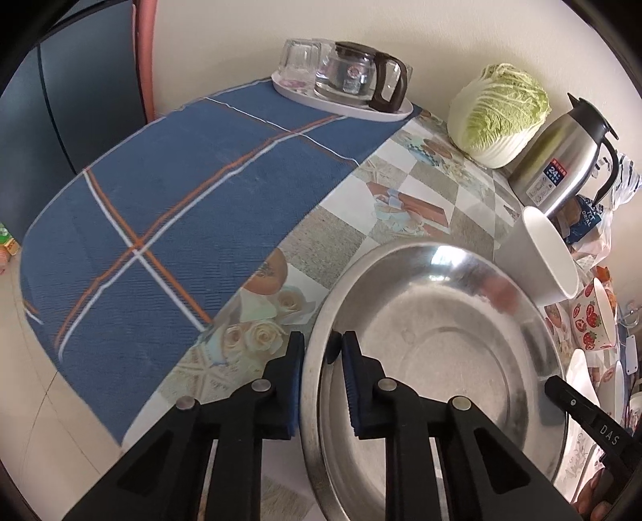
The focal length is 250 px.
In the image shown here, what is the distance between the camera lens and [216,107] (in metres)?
0.270

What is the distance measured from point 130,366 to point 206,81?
97.4 cm

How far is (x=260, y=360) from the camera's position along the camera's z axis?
0.446 ft

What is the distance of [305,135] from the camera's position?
0.256 metres

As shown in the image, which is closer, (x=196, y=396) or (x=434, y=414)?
(x=434, y=414)

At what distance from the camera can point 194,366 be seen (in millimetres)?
125

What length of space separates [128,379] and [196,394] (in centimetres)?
4.9

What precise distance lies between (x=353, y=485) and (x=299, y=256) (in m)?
0.151

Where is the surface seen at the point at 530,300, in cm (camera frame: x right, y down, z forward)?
(18.9, 2.3, 16.1)

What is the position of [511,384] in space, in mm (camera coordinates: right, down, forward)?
(159, 91, 143)

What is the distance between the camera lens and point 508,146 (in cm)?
26.5

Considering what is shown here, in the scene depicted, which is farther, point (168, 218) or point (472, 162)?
point (472, 162)

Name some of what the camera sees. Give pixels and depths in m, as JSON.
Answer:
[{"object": "blue cloth", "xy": [181, 225], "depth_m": 0.170}, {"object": "steel pan", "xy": [441, 361], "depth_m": 0.144}]

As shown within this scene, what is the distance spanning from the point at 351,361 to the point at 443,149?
37.8cm

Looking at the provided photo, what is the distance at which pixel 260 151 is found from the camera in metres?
0.227

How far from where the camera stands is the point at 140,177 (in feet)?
0.612

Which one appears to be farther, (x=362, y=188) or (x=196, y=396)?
(x=362, y=188)

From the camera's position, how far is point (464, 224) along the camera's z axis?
23.7 centimetres
